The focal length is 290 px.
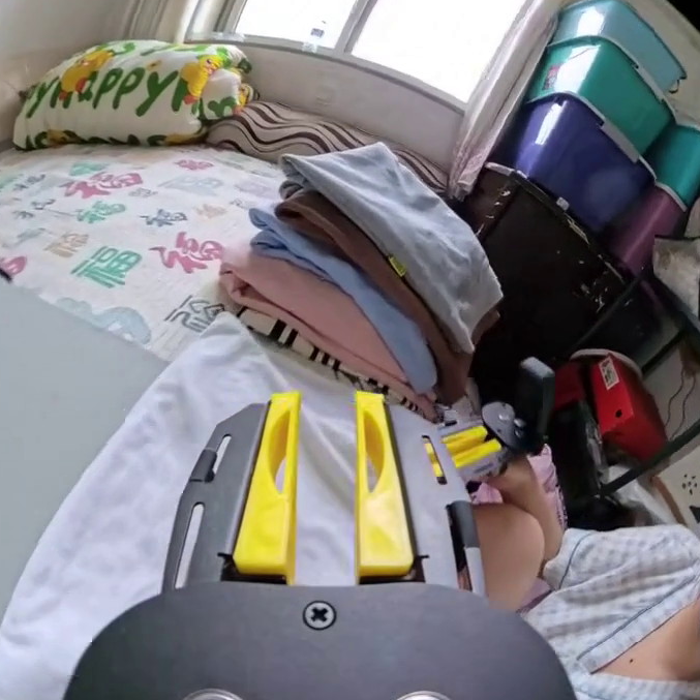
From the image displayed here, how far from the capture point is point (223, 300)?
16.92 inches

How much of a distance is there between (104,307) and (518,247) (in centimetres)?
116.9

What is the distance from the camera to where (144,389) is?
27.0cm

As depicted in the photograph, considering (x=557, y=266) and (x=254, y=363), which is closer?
(x=254, y=363)

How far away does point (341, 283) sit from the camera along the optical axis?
1.423 ft

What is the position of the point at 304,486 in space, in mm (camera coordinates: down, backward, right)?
(137, -269, -45)

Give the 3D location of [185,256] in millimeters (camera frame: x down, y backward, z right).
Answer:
(-177, -464, -293)

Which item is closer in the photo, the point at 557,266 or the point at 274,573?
the point at 274,573

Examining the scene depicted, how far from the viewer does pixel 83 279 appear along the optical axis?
1.112 ft

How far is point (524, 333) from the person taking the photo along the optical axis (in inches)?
42.82

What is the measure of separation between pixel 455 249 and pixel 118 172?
992 millimetres

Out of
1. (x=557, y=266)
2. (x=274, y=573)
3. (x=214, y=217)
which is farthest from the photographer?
(x=557, y=266)

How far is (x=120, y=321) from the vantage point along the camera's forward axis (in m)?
0.321

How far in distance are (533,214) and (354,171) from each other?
746 millimetres

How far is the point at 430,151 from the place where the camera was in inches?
51.64

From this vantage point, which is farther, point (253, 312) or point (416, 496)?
point (253, 312)

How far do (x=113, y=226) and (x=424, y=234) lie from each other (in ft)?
1.979

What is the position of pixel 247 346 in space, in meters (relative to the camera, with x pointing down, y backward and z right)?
(-0.006, -0.359, -0.131)

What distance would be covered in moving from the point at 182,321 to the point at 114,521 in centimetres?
27.8

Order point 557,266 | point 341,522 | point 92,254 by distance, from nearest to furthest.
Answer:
point 341,522 → point 92,254 → point 557,266

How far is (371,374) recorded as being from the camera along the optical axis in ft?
1.458

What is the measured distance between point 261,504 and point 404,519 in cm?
3.8

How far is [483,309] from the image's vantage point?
21.02 inches
